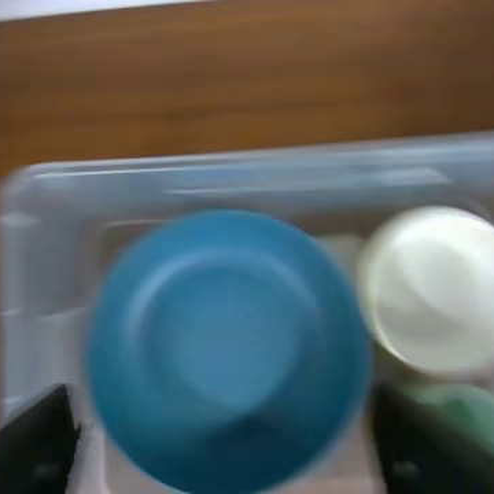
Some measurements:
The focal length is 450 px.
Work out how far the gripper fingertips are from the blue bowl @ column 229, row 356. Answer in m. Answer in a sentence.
Measured at the fingertips, my distance to the blue bowl @ column 229, row 356 is 0.274 metres.
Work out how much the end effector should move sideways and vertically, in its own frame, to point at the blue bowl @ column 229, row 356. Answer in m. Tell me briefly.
Shift 0.001 metres to the right and 0.167 metres down.
